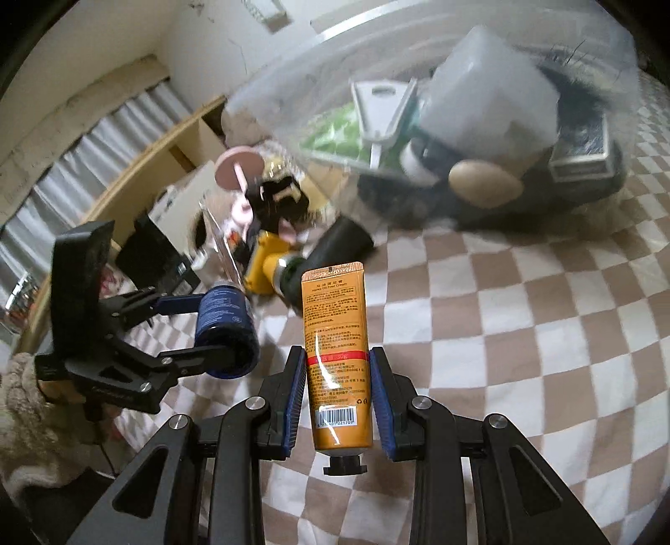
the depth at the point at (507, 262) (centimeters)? 17.6 cm from the camera.
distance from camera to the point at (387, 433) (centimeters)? About 7.0 cm.
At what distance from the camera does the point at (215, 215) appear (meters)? Its depth is about 0.428 m.
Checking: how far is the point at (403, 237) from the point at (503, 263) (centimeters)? I'd say 10.5 cm.
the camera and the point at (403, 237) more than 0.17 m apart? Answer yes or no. Yes
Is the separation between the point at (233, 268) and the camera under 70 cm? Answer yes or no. Yes
